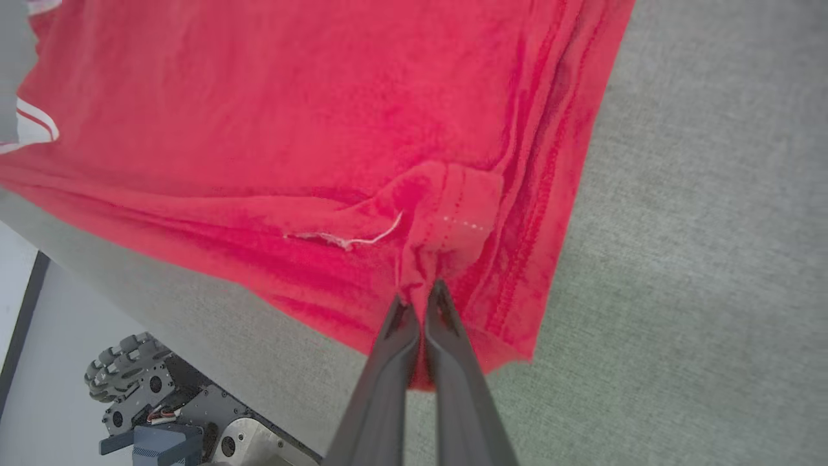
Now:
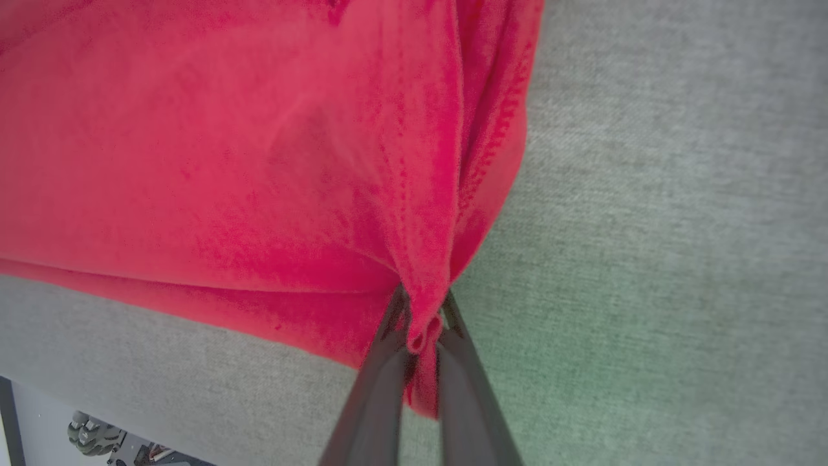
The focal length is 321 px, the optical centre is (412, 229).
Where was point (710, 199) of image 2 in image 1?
[758, 283]
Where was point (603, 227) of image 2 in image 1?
[682, 285]
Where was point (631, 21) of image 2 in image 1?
[720, 159]
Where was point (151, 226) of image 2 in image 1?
[345, 205]
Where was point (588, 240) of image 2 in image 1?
[670, 292]
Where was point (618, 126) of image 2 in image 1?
[703, 221]
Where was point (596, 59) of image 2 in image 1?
[695, 176]
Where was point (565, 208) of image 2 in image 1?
[657, 266]
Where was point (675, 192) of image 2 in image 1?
[735, 273]
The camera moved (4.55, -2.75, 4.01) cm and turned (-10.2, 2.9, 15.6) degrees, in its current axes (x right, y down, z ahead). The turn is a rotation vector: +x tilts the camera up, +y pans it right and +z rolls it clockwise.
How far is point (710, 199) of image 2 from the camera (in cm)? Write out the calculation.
In image 1: (758, 283)
Lens distortion: too large to triangulate
Depth by eye ≈ 7.9 cm
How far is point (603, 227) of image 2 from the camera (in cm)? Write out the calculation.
In image 1: (682, 285)
Lens distortion: small
Without the rotation = (682, 285) rotated by (10.2, -2.9, -15.6) degrees = (654, 157)
Parallax in y = 157 − 227 = -70 px
Pixels from centre = 157 − 229 = -72 px
Depth = (focal length × move down − pixels from centre × move ahead) / parallax = (321 × (-2.75) − (-72) × 4.01) / (-70) = (-882.75 − (-288.72)) / (-70) = -594.03 / (-70) = 8.5 cm
